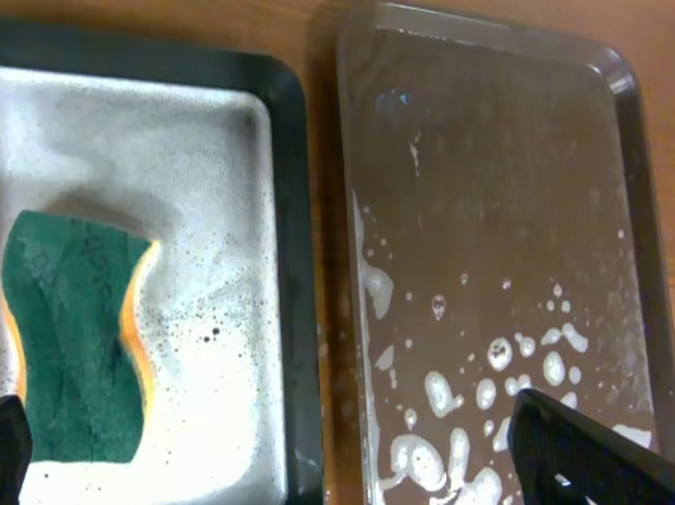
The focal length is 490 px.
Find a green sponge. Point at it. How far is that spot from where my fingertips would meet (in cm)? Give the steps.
Where the fingertips would meet: pixel (269, 420), depth ≈ 9.5 cm
Green sponge: pixel (77, 337), depth ≈ 22.8 cm
Ahead = object depth − fingertip depth = 22.8 − 9.5 = 13.3 cm
Right of the fingertips ≈ -9.1 cm
Down from the fingertips ≈ 0.8 cm
Total distance = √(ahead² + right² + down²) = √(13.3² + (-9.1)² + 0.8²) = 16.1 cm
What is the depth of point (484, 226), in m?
0.366
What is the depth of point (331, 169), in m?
0.327
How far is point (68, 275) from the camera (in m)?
0.230
